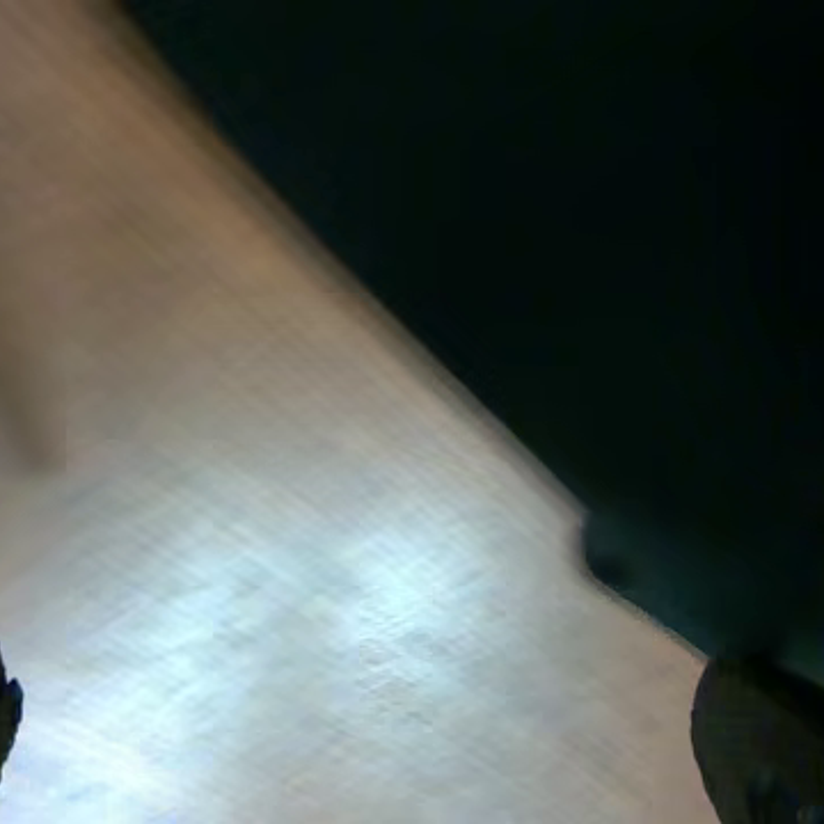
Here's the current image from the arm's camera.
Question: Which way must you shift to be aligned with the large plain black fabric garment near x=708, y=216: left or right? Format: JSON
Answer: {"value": "right"}

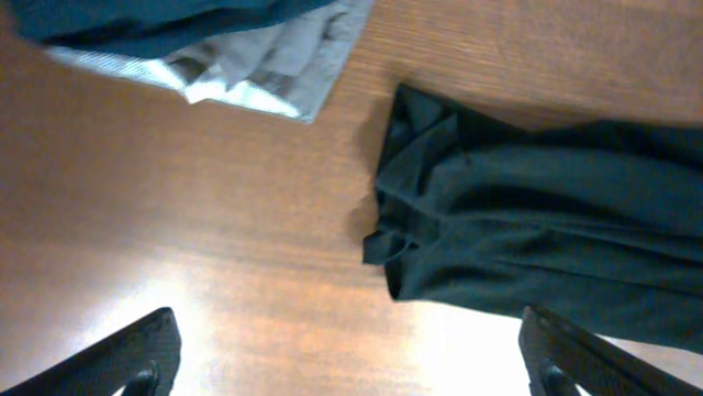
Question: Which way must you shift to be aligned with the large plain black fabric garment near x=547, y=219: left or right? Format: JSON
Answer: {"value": "right"}

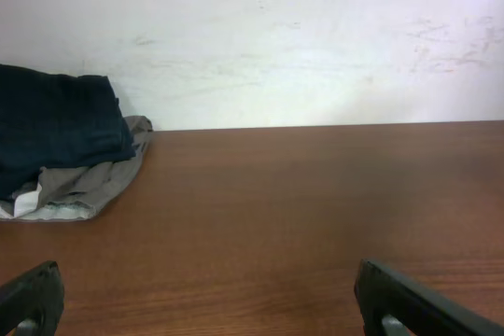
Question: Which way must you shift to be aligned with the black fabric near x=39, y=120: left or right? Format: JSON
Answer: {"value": "left"}

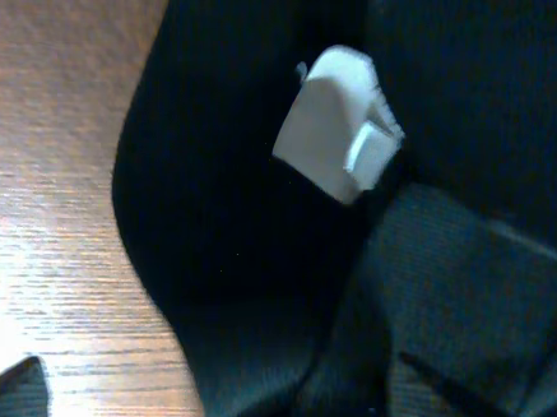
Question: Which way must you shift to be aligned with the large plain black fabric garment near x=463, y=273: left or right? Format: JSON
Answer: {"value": "right"}

